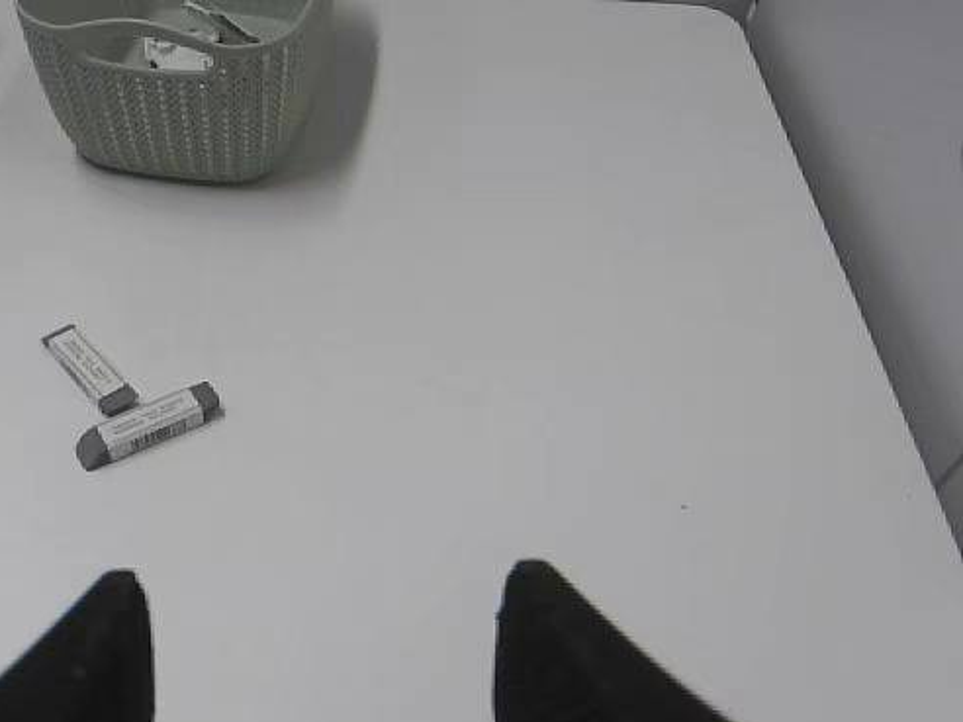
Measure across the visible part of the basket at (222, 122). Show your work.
Actual span ≈ 13.7 cm
Opposite edges: (45, 90), (312, 90)
Span in pixels = 312 - 45 = 267 px
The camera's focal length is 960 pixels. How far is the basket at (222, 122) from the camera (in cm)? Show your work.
Depth = focal length * actual span / span in pixels = 960 * 13.7 / 267 = 49.3 cm
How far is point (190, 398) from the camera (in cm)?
42.4
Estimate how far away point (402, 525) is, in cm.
39.9
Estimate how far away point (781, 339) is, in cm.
47.4
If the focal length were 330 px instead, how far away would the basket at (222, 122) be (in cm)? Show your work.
Depth = focal length * actual span / span in pixels = 330 * 13.7 / 267 = 16.9 cm
